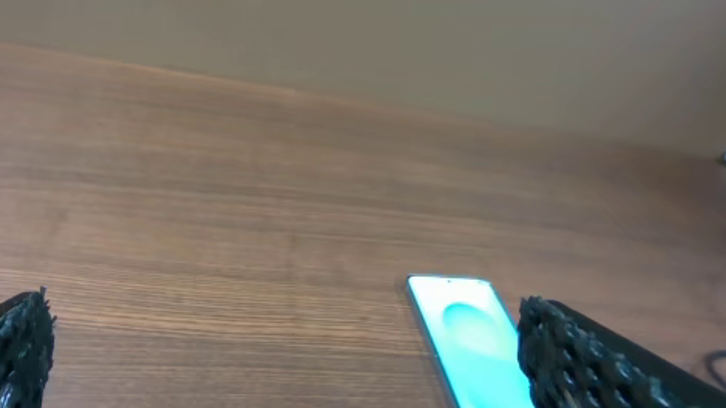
Euclidean distance to the phone at pixel [468, 323] from fingertips (inches): 11.3
